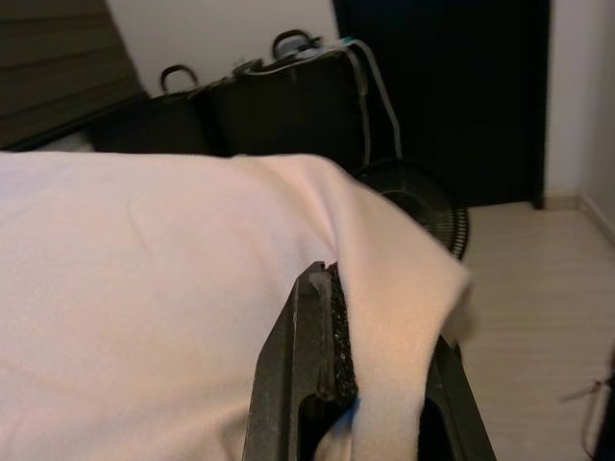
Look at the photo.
What depth does the camera see point (373,415) at, in centimeters? A rough figure will do. Digits only.
6

For my depth test, please say which of point (273,226) and point (244,161) is the farther object.
point (244,161)

What's the range from the camera to point (11,229), in centimeters? A rough figure will do. Digits only.
13

Tell me how much more distant point (120,288) is than point (276,351). Use centimeters. A rough figure will do. Digits only.
4

the depth at point (203,371), in centimeters? A rough figure will do. Digits only.
9

Next, the distance between point (244,161) and point (276,351). Use centimeters. A rough figure will do. Digits only.
9

